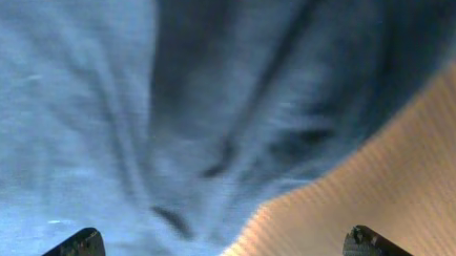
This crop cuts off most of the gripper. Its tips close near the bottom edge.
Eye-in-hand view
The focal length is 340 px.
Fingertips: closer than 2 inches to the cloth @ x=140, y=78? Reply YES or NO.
NO
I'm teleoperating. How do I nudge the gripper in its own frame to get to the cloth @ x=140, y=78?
1.3 inches to the left / 1.1 inches up / 2.3 inches forward
